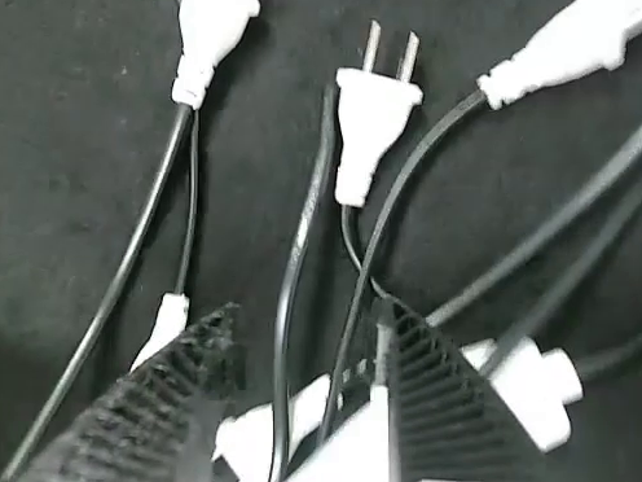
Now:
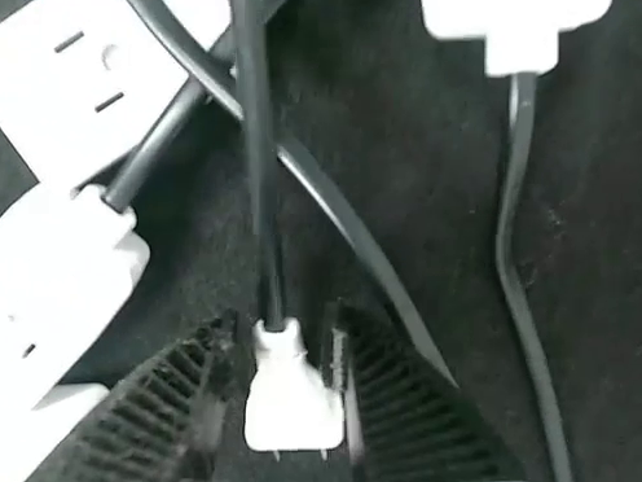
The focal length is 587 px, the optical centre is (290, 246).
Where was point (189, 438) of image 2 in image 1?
on the gripper
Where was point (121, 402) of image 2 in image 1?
on the gripper
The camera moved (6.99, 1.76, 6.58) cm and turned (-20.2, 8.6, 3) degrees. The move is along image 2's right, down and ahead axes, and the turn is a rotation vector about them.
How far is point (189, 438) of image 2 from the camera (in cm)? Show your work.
In image 1: it moves with the camera, so can't triangulate
Depth ≈ 9.4 cm
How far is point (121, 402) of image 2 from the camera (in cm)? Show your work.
In image 1: it moves with the camera, so can't triangulate
Depth ≈ 10.1 cm
